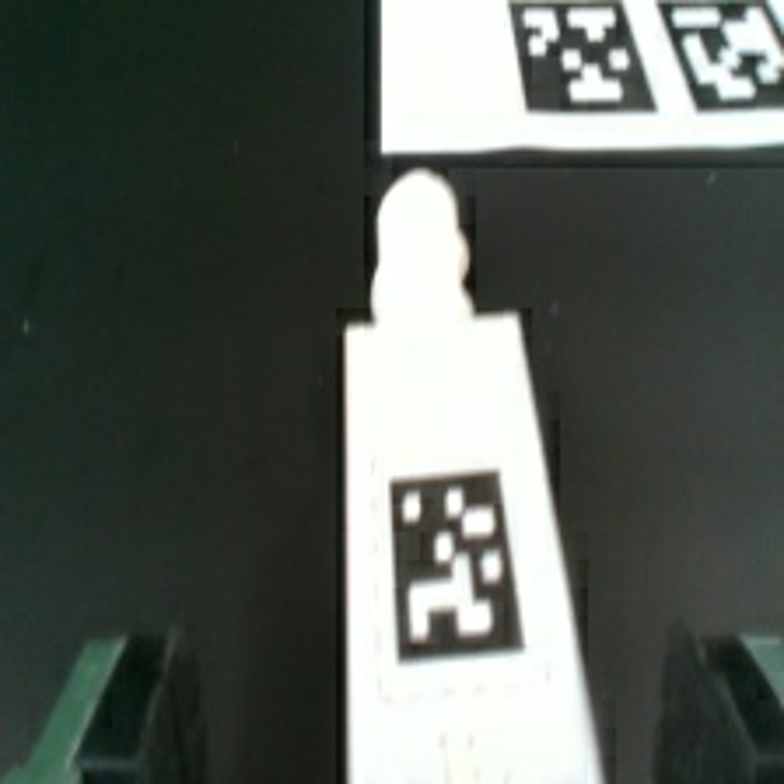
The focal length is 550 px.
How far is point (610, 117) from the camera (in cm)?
19.9
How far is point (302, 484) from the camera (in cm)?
13.8
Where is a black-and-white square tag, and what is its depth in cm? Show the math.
Position in the image: (453, 565)
Edge pixels: (395, 570), (510, 560)
Size in pixels = √((510 - 395)² + (570 - 560)²) = 115 px
Physical size ≈ 1.9 cm
Depth = focal length · physical size / size in pixels = 550 · 1.9 / 115 = 9.1 cm
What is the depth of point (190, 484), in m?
0.139
